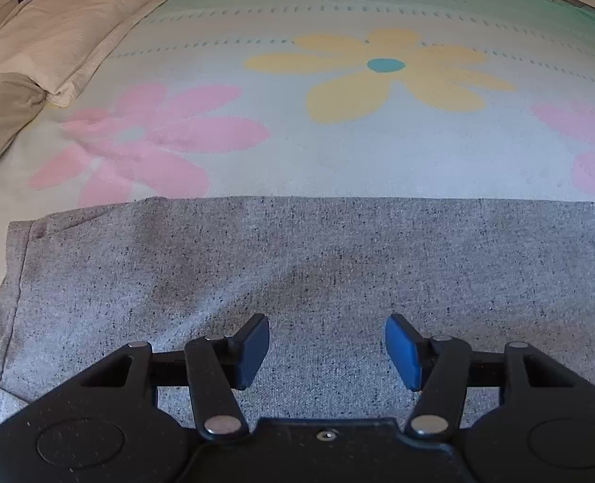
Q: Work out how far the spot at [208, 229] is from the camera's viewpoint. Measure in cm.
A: Approx. 25.7 centimeters
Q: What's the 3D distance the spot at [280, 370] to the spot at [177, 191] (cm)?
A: Approx. 18.5 centimeters
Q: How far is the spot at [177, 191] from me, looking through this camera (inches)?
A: Approx. 11.8 inches
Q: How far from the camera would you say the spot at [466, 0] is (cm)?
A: Approx. 57.5 centimeters
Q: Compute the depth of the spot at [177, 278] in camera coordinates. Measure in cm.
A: Approx. 23.1 centimeters
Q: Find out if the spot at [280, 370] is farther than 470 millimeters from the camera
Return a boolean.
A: False
